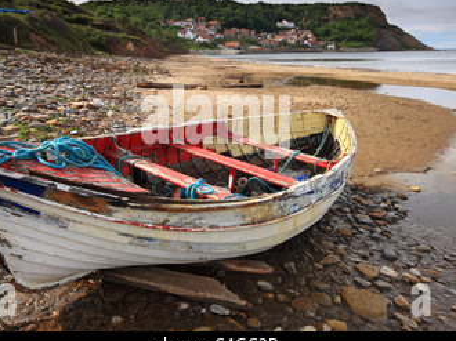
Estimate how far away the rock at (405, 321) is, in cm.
347.2
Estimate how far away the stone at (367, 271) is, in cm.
426.2
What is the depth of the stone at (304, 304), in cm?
358.2
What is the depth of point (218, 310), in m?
3.37
